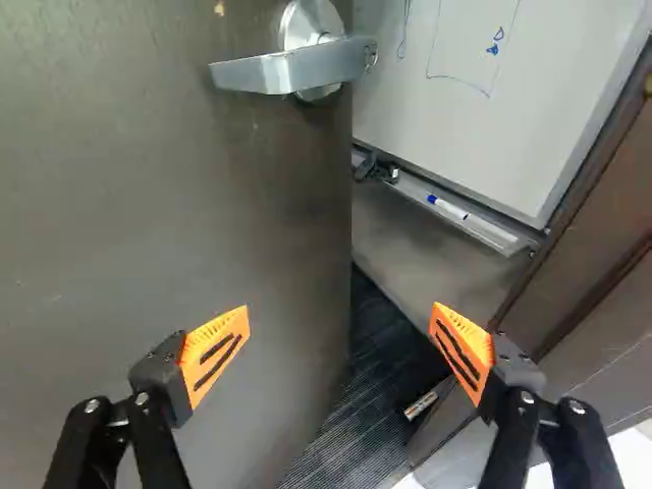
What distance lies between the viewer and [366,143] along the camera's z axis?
0.87m

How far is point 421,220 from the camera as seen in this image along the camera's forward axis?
841mm

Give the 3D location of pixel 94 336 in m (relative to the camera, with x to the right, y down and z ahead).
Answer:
(-0.185, 0.063, 0.184)

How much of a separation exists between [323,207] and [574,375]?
0.34m

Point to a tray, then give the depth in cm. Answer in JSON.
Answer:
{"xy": [490, 232], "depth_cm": 54.8}

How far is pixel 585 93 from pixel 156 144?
583mm

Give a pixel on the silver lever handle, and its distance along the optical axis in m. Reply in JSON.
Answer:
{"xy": [291, 69], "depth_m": 0.163}

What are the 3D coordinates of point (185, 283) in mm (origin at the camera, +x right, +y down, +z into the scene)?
(-142, 28, 232)

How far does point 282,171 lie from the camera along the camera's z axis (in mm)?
277

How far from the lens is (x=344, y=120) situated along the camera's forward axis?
331 millimetres

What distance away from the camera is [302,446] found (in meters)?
0.74

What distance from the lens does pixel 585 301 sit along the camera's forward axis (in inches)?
7.70

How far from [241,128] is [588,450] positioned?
288 millimetres

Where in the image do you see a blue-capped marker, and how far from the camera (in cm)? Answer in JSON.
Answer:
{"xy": [447, 210], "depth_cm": 63.5}

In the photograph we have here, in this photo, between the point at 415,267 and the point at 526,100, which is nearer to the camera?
the point at 526,100

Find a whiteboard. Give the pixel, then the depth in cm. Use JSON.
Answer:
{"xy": [468, 102], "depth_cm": 52.6}

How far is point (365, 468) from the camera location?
2.453 feet

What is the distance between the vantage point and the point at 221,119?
201 mm

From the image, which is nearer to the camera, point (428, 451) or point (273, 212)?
point (273, 212)

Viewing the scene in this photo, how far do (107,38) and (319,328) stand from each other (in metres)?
0.50

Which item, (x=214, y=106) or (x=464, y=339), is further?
(x=214, y=106)
